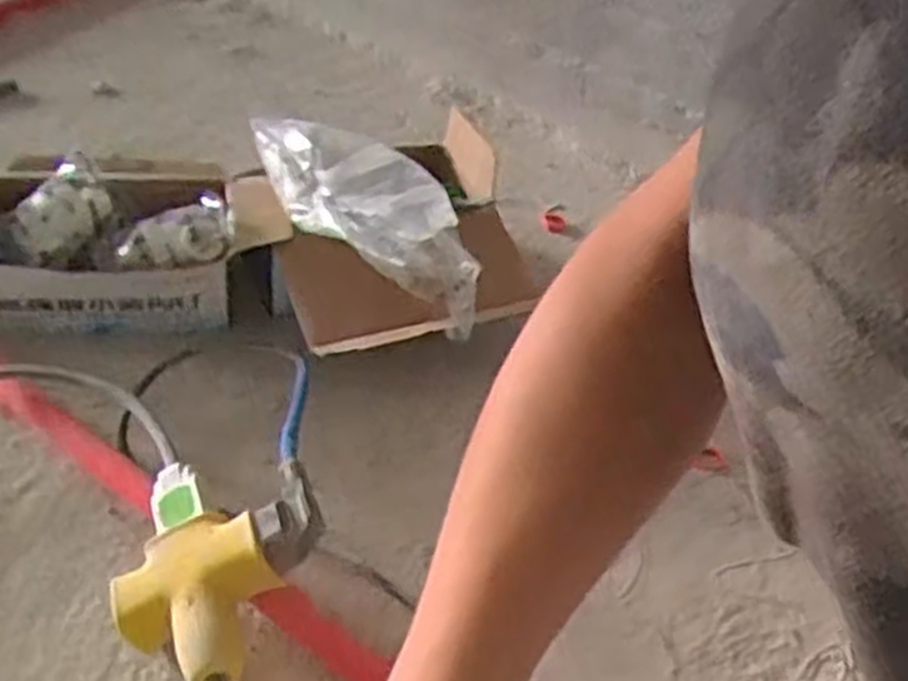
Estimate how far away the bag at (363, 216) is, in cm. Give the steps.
Opposite edges: (250, 120), (478, 283)
Physical size ≈ 19.8 cm
Size in pixels = √((478 − 250)² + (283 − 120)²) = 280 px
Focal length ≈ 970 px
Distance from the camera = focal length × physical size ÷ size in pixels = 970 × 19.8 ÷ 280 = 68.6 cm
